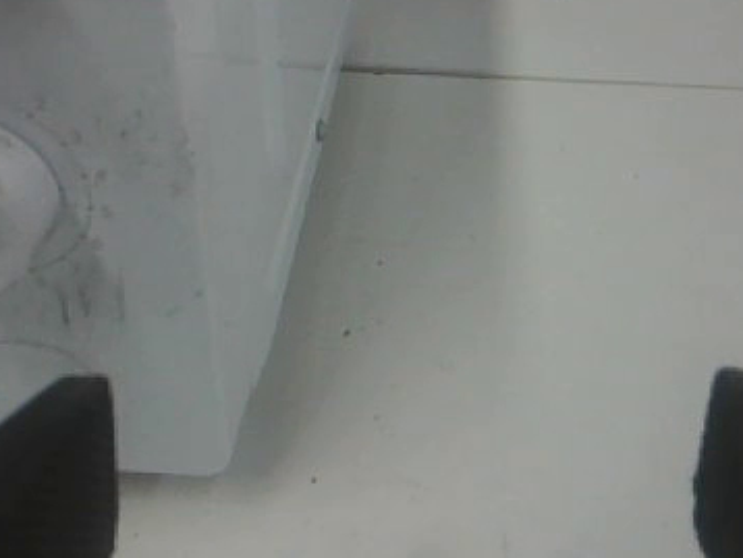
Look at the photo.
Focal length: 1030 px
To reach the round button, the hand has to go left.
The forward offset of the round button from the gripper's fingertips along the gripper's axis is 120 millimetres.
